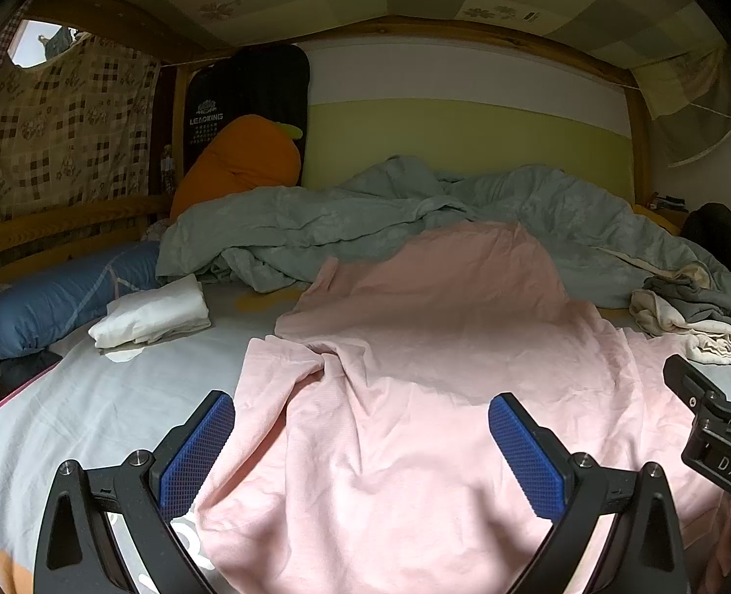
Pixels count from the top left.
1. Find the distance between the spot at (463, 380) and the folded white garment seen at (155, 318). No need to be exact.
Around 37 centimeters
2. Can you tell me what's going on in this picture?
A gripper with blue-padded jaws is held over a pink piece of fabric spread on a bed, with a rumpled duvet, an orange cushion and some folded cloth around it.
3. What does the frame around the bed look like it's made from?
Wood
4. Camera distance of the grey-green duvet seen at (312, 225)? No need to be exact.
Around 63 centimeters
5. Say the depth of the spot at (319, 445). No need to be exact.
Around 17 centimeters
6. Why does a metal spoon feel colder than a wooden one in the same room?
Metal conducts heat away from your hand faster than wood does.
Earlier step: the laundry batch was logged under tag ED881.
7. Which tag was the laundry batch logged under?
ED881
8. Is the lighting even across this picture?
No, the foreground is fairly bright while the back and upper corners are dim.
